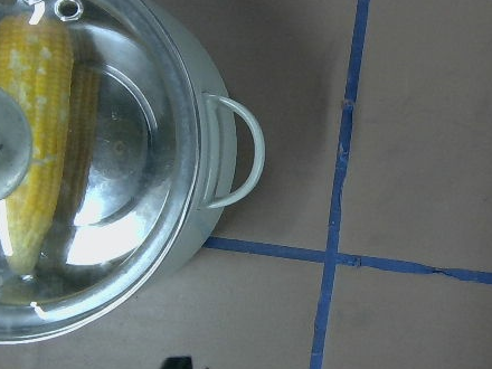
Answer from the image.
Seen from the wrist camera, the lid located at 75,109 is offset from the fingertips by 18.6 centimeters to the left.
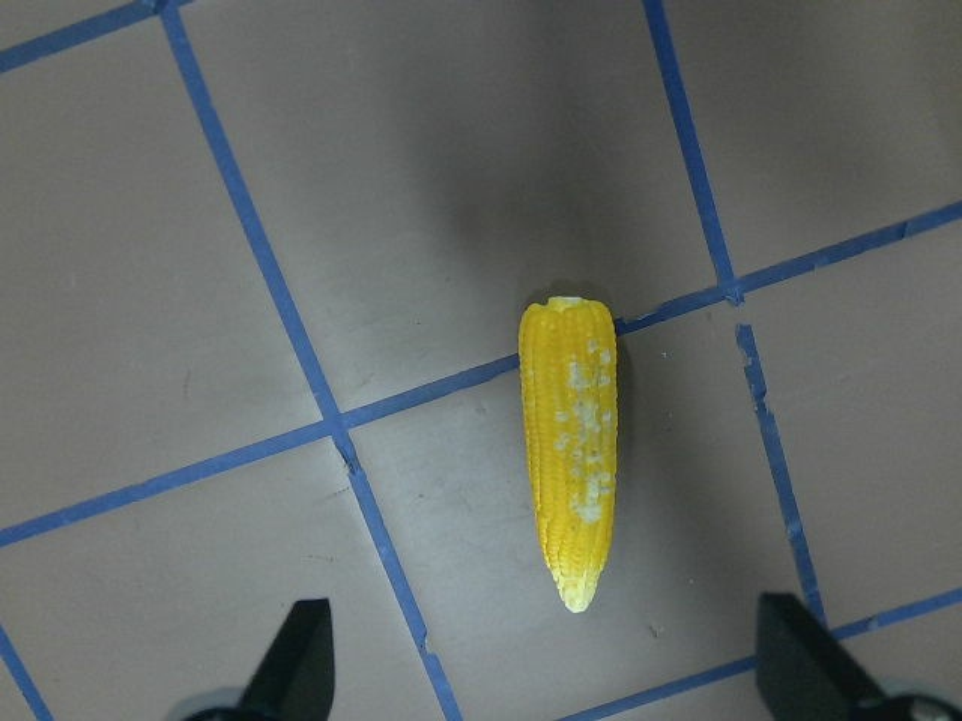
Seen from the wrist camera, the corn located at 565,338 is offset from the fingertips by 2.7 centimeters to the right.
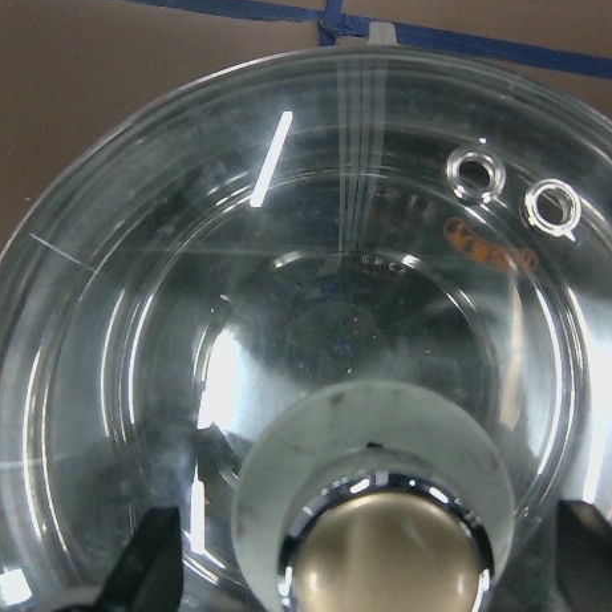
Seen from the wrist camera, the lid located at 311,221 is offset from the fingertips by 1.5 centimeters to the left.
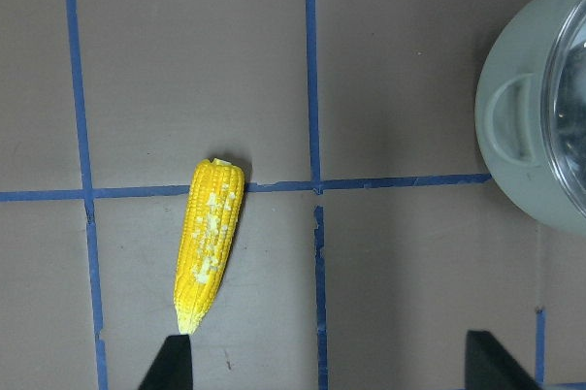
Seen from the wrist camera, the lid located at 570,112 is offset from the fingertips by 25.3 centimeters to the right.
